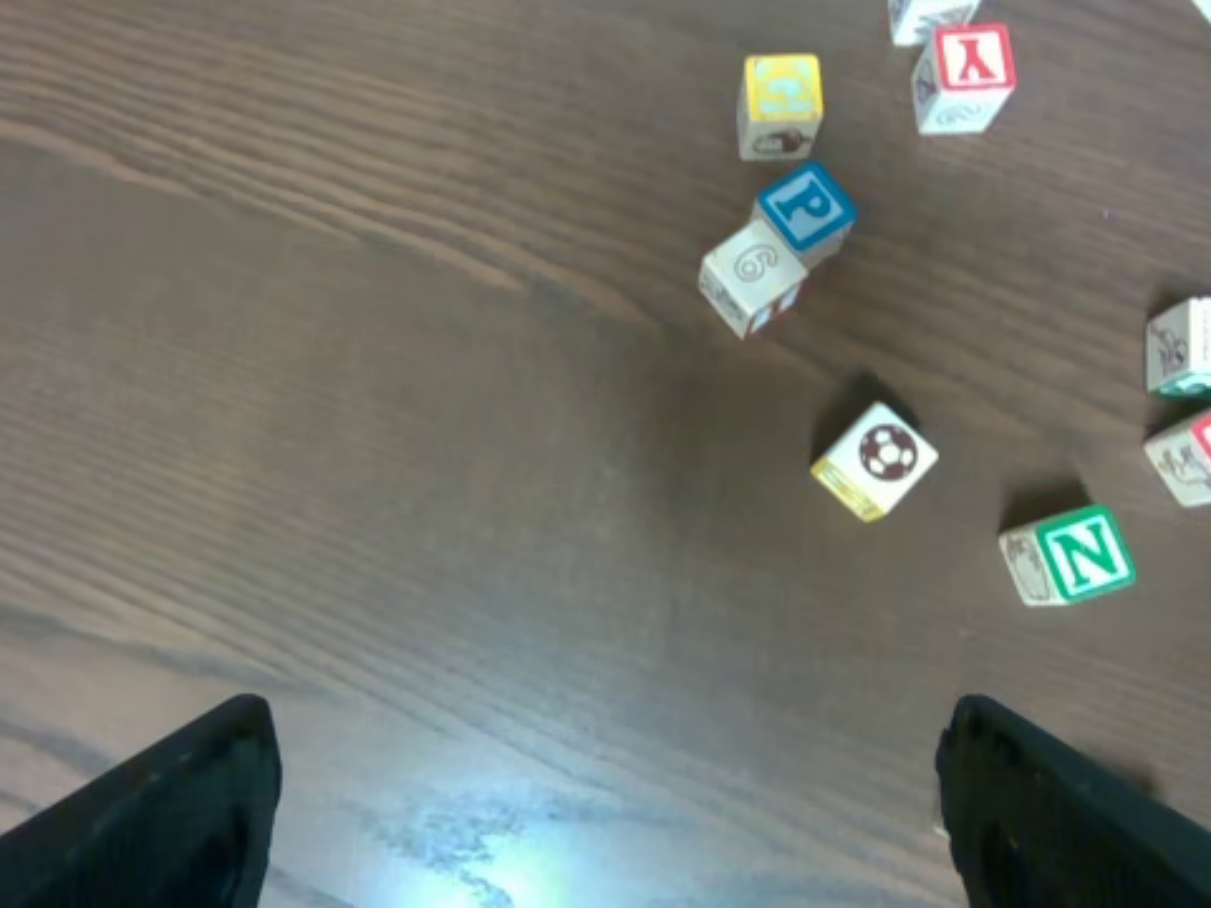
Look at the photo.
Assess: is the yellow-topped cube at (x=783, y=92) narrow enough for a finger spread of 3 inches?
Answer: yes
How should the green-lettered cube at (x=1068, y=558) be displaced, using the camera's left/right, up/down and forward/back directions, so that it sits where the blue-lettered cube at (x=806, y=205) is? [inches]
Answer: 3.4 left, 5.3 up, 1.2 forward
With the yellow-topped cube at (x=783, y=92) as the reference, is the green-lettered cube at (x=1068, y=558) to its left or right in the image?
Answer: right
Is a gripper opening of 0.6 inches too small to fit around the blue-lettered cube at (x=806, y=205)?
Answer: yes
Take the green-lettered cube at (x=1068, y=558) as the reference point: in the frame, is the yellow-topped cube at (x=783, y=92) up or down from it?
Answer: up
